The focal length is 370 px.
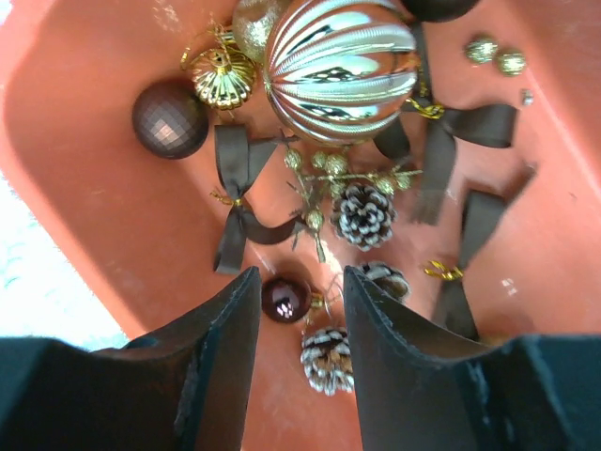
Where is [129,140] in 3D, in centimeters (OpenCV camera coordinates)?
(-11.4, -5.8, 23.7)

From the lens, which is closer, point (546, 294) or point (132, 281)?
point (132, 281)

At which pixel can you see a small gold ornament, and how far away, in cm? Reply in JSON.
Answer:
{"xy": [223, 77], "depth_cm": 21.9}

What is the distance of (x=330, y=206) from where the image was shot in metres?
0.252

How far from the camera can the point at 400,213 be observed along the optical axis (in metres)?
0.244

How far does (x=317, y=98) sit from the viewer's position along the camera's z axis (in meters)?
0.169

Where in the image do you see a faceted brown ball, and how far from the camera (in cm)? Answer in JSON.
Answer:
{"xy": [169, 117], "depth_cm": 22.1}

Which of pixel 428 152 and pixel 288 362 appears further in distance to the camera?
pixel 288 362

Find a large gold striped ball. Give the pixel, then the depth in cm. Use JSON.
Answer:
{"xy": [340, 66], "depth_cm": 16.2}

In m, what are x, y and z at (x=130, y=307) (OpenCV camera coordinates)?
(-0.094, 0.042, 0.198)

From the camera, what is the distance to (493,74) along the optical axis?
209 mm

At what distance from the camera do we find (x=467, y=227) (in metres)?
0.216

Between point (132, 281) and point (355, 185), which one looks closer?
point (132, 281)

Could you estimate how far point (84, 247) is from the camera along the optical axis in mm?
192

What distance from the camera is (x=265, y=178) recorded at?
0.264 m

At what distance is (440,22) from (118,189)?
0.204 m

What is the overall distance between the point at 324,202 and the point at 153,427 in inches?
8.14

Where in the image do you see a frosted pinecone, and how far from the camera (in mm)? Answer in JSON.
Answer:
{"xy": [327, 359], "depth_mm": 253}

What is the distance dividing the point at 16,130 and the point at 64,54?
0.046m

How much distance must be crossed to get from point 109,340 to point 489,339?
13.45 inches

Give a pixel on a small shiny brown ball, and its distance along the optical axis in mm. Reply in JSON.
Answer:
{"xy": [285, 297], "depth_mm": 252}

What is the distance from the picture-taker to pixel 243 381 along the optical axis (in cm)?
10.5
